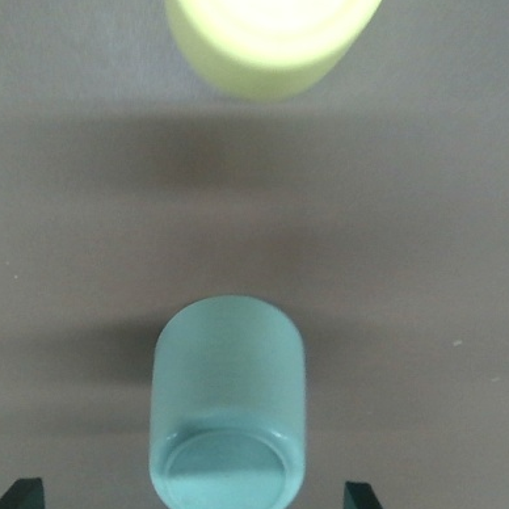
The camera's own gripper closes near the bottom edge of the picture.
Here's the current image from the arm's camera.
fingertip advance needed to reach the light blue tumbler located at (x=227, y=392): 1in
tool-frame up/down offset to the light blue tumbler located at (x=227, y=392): up: 1in
